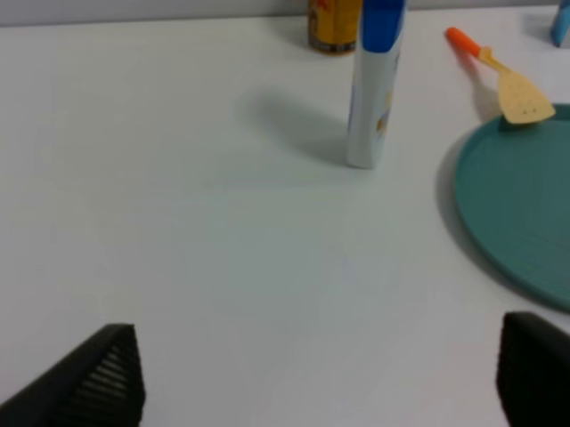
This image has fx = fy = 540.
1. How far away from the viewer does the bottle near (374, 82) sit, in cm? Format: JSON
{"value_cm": 39.8}
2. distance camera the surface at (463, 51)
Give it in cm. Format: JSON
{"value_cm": 58.8}
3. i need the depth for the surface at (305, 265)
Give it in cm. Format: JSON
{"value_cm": 39.9}
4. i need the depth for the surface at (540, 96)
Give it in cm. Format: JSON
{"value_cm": 51.2}
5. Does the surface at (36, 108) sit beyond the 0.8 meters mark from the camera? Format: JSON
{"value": false}
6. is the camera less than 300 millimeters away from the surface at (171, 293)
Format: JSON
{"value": false}
